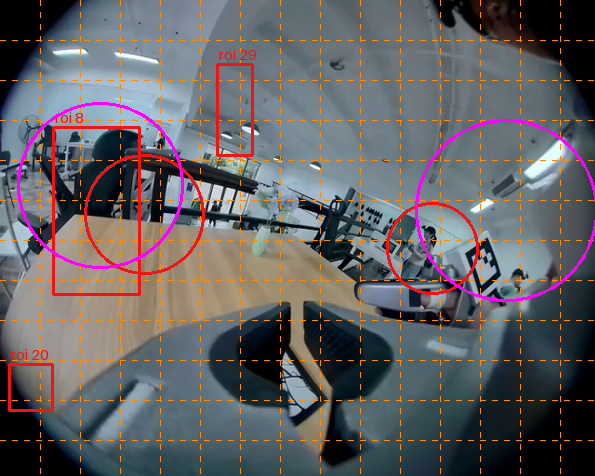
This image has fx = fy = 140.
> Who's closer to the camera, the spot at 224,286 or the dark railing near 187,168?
The spot at 224,286
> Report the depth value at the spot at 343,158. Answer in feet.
Approximately 18.5 ft
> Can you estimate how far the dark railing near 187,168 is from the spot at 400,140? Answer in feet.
Approximately 15.8 ft
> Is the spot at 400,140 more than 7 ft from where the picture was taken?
Yes
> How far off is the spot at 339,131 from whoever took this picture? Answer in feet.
Approximately 13.3 ft
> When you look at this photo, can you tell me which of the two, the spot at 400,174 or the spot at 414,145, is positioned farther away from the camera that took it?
The spot at 400,174
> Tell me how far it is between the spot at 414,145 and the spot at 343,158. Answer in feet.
Approximately 10.5 ft
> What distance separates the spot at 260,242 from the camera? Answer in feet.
Approximately 1.8 ft
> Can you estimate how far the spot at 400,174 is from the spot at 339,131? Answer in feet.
Approximately 9.0 ft
